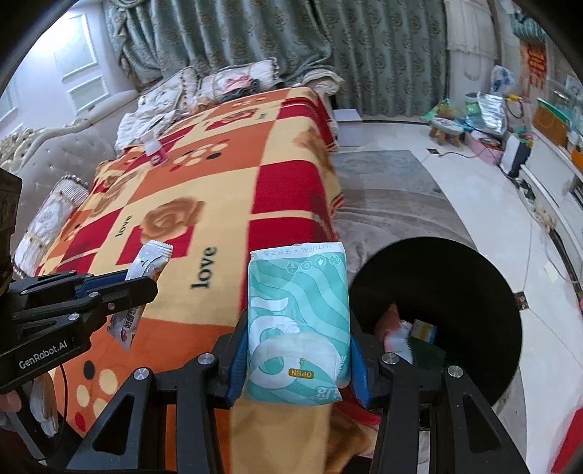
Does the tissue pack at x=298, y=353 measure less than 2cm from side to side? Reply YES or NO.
NO
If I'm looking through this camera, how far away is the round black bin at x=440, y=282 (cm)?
24.7
